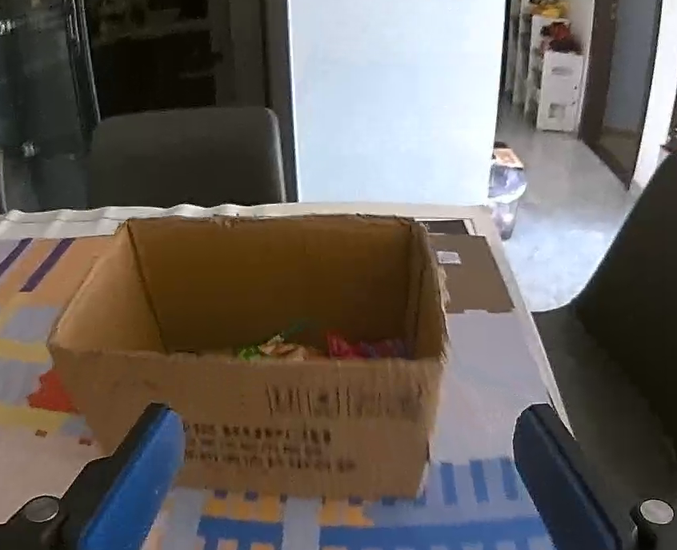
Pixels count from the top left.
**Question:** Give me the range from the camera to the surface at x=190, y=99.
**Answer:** Approx. 3.21 metres.

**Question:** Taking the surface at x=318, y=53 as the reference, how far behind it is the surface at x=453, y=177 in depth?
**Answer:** Approx. 0.20 metres.

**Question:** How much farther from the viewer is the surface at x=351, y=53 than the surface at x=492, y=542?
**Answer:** Approx. 0.99 metres.

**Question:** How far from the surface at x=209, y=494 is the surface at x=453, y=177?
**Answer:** Approx. 1.32 metres.

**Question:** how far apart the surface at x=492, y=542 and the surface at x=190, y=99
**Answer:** Approx. 3.44 metres.

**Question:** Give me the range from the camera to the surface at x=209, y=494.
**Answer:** Approx. 0.34 metres.

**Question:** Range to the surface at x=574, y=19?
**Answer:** Approx. 2.98 metres.

